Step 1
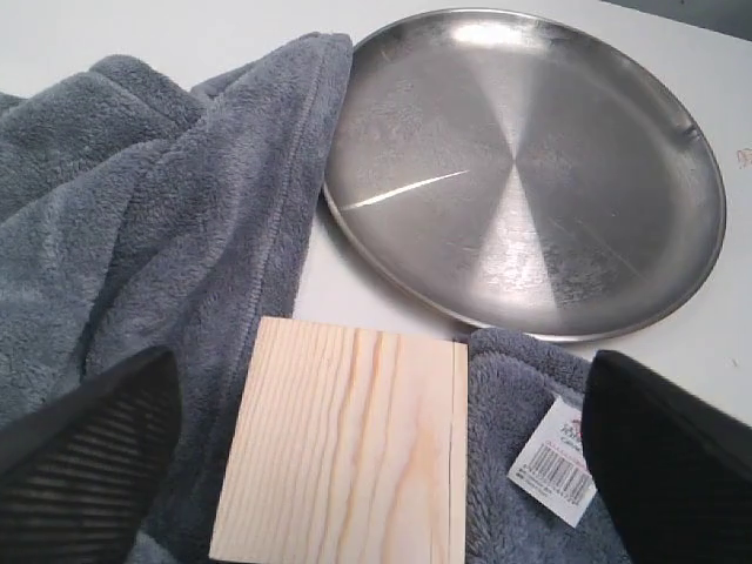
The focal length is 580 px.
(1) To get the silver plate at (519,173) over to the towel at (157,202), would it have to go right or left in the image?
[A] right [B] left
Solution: [B]
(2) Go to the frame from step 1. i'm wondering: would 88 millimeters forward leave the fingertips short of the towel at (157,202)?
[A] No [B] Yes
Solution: [B]
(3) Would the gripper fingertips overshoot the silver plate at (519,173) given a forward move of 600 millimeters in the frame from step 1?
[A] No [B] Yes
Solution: [B]
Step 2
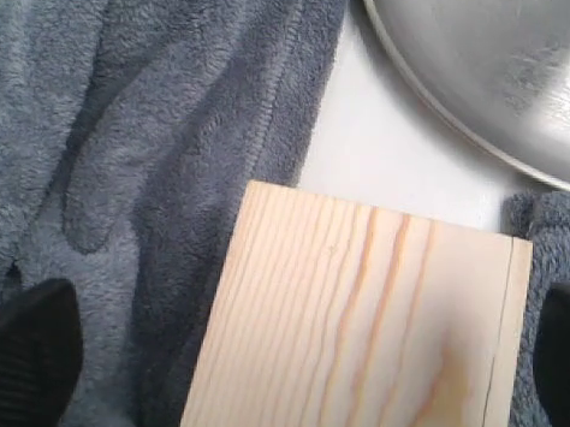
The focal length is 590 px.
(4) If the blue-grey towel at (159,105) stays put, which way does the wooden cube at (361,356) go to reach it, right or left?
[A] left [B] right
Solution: [A]
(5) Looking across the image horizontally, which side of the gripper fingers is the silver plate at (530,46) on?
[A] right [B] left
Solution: [A]
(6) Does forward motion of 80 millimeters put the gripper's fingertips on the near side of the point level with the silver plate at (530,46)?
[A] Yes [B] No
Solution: [A]
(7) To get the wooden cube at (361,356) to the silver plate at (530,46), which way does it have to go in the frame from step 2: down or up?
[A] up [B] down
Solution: [A]
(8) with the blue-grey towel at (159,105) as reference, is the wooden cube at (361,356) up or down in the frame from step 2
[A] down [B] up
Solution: [A]
